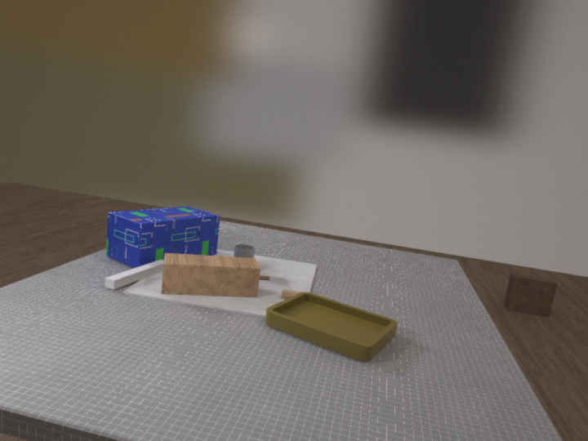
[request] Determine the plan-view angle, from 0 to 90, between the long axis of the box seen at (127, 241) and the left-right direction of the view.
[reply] 55 deg
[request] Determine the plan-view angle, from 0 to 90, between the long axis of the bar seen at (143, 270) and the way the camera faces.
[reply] 20 deg
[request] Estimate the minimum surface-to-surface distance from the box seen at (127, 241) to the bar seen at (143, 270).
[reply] 0.6cm
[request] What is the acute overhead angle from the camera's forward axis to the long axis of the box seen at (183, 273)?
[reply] 76 deg
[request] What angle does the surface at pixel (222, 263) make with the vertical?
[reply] 88 deg
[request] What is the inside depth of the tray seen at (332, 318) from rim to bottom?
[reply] 1.1cm
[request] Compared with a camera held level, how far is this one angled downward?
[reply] 11 deg
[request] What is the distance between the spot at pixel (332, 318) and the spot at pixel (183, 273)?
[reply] 23.5cm
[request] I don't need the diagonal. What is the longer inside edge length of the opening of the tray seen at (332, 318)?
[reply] 14.3cm
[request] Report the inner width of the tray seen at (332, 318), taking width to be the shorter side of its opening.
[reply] 10.0cm
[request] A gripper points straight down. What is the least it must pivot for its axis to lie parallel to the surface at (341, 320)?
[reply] 90 deg
